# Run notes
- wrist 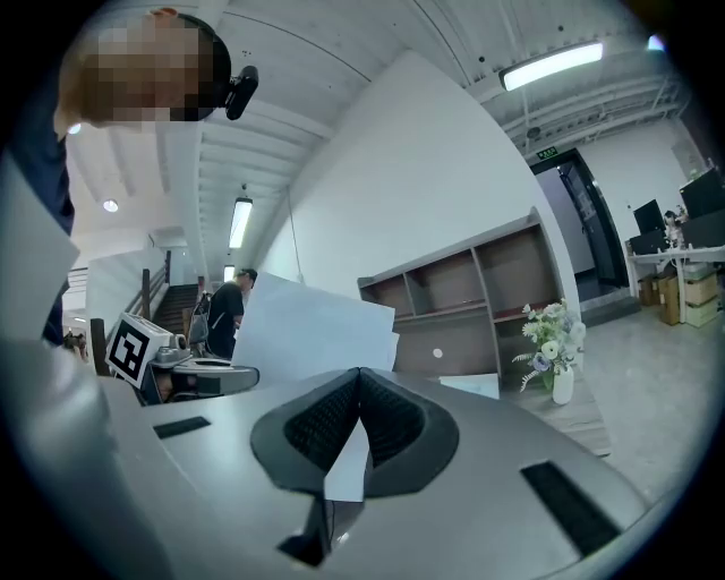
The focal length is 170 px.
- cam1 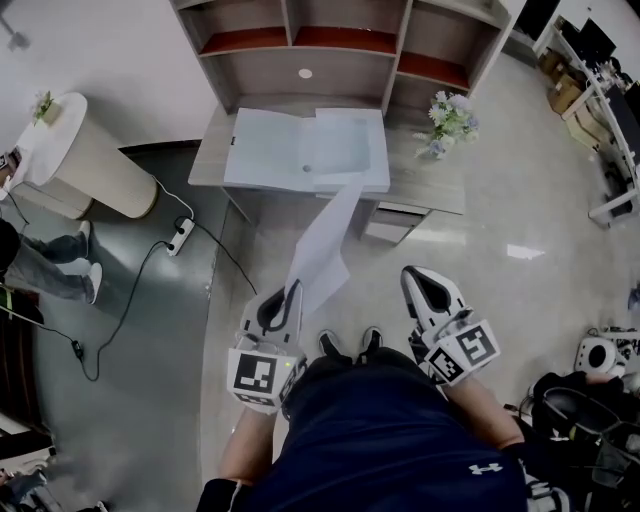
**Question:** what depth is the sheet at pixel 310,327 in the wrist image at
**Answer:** around 224 mm

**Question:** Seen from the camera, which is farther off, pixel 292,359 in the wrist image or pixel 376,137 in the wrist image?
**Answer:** pixel 376,137 in the wrist image

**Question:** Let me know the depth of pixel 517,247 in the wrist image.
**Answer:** around 525 mm

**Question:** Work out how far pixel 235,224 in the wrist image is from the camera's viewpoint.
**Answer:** around 1886 mm

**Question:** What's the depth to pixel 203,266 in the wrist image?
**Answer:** around 3202 mm

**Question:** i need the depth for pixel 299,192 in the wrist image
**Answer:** around 1784 mm

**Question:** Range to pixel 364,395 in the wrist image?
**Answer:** around 97 mm

